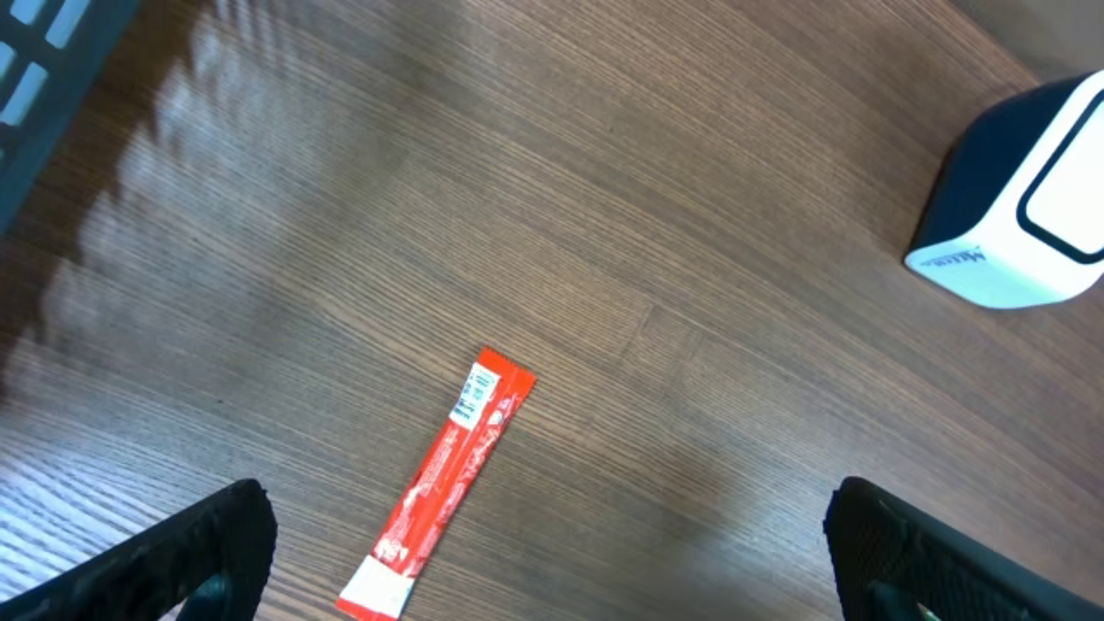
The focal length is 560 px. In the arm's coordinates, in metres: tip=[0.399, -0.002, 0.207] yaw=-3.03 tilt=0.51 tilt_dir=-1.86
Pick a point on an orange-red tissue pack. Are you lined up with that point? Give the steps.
Orange-red tissue pack: at (501, 382)
Spot straight below the gripper: (465, 376)
Error right in the picture ≈ 0.019 m
Error up in the picture ≈ -0.003 m
Picture right, in the arm's axes = (cos(yaw), sin(yaw)) = (cos(-3.03), sin(-3.03)) = (-0.994, -0.111)
Picture up, in the arm's axes = (-sin(yaw), cos(yaw)) = (0.111, -0.994)
Move = error right × picture right + error up × picture up = 0.019 × (-0.994, -0.111) + (-0.003) × (0.111, -0.994) = (-0.019, 0.001) m
New position = tip + move = (0.399, -0.002) + (-0.019, 0.001) = (0.380, -0.001) m
Distance to move = √((-0.019)² + 0.001²) = 0.019 m
Lined up (within 0.02 m)? 0.019 < 0.02, so yes
